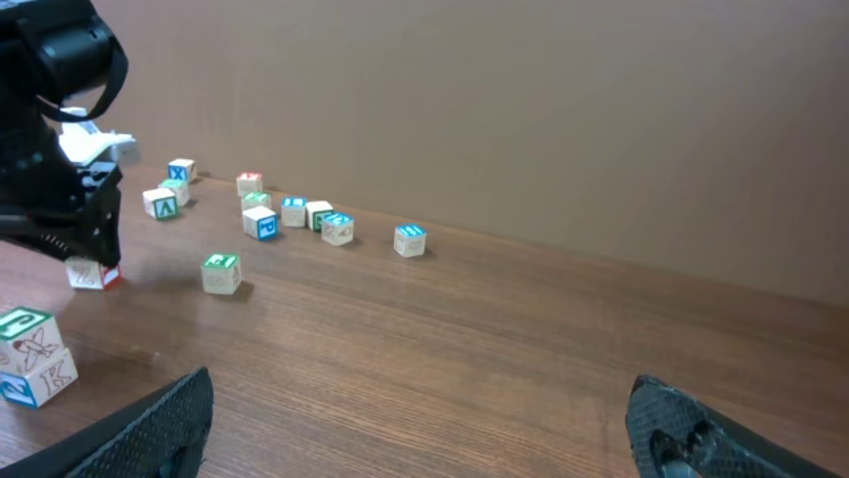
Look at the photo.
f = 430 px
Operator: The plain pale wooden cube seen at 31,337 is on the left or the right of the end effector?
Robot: Left, no doubt.
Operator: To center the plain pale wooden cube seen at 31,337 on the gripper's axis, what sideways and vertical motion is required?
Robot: Shift 0.255 metres to the left and 0.104 metres down.
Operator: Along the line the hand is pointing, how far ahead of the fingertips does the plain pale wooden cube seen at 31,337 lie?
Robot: 0.153 metres ahead.
